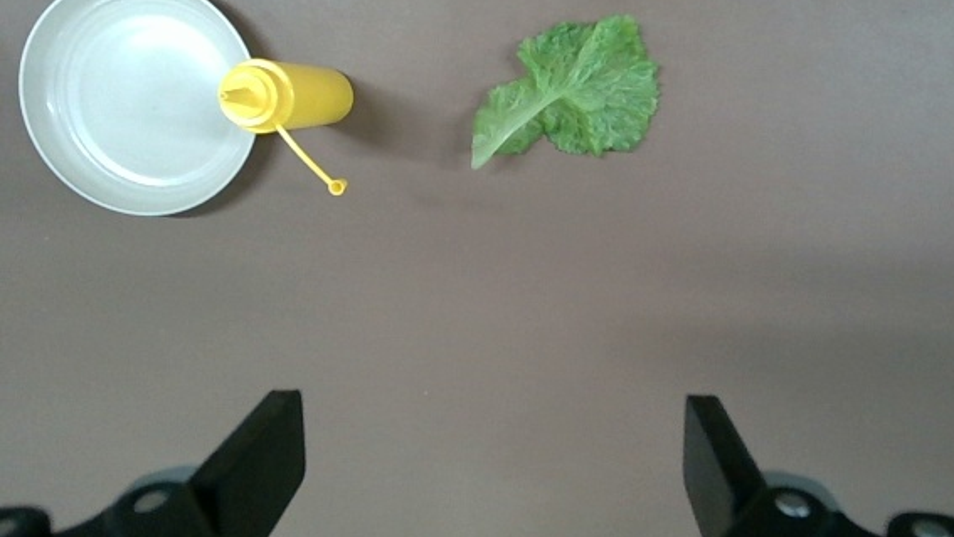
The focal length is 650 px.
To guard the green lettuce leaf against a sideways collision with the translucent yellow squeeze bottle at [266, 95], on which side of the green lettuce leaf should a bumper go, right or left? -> Left
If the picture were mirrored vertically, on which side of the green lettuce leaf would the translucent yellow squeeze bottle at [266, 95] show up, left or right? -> Left
